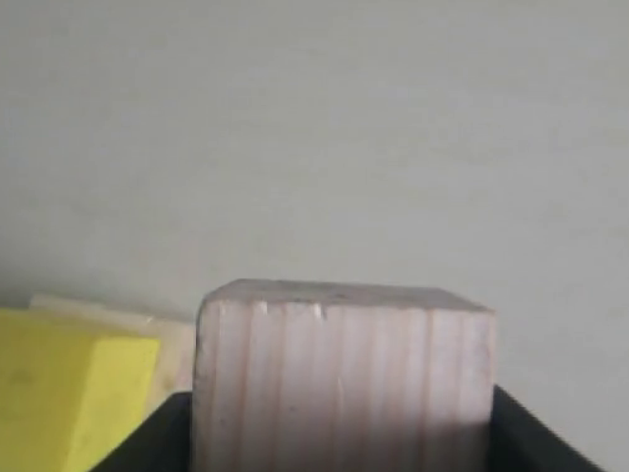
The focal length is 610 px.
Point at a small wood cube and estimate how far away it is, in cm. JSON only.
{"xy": [343, 396], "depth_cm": 9.6}
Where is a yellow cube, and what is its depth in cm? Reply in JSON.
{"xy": [38, 392], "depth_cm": 22.7}
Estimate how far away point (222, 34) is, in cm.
39.7
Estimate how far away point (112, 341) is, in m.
0.239
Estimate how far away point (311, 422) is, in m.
0.096
